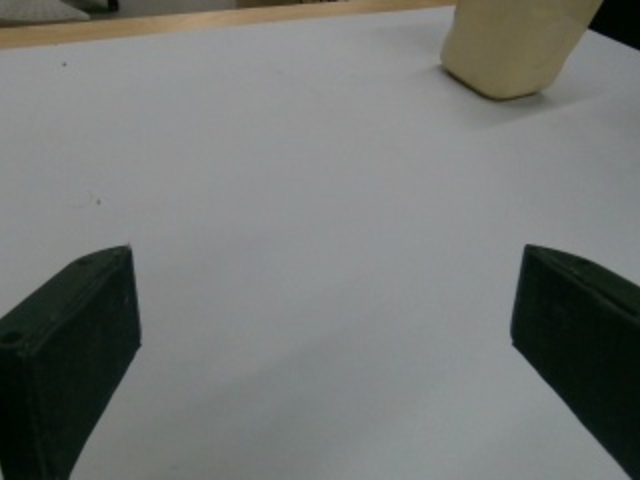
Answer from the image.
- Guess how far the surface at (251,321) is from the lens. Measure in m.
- 0.184m, roughly.
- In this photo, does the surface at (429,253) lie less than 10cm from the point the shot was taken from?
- no
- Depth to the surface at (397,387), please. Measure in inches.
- 6.9in from the camera.
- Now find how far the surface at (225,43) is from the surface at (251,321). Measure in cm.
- Roughly 29.0cm.
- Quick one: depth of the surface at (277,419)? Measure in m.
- Roughly 0.156m.
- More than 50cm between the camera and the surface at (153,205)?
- no
